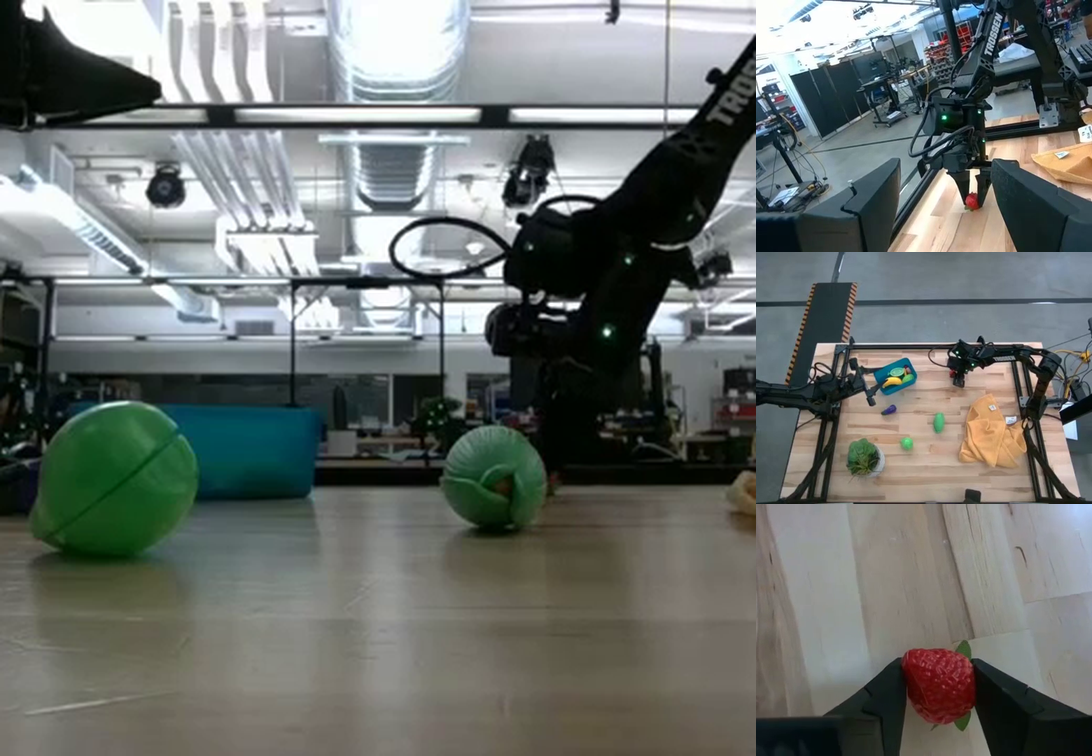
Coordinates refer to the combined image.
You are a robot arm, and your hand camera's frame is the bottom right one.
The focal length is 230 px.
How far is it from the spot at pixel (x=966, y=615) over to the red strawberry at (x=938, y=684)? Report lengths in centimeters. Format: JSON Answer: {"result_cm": 4.8}
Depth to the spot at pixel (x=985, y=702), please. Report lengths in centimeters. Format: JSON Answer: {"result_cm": 8.7}
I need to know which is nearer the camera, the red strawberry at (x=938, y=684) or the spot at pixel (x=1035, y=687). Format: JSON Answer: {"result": "red strawberry at (x=938, y=684)"}
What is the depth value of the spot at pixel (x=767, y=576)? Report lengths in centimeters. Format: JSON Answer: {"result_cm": 12.2}
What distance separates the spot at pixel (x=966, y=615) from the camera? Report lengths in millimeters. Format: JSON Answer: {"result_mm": 125}
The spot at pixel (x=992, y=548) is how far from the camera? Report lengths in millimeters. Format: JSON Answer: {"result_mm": 131}
